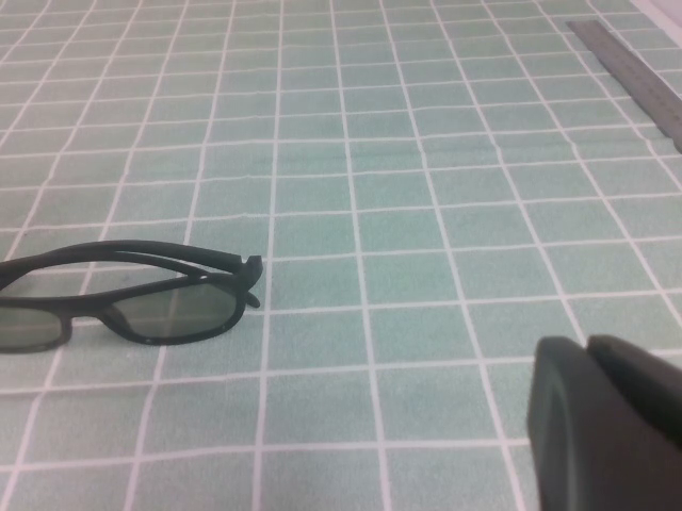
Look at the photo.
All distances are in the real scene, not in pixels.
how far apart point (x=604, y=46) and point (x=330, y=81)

24.3 centimetres

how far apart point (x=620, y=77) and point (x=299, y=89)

25.8 centimetres

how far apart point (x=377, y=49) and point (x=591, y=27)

19.9 centimetres

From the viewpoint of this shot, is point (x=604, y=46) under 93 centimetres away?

yes

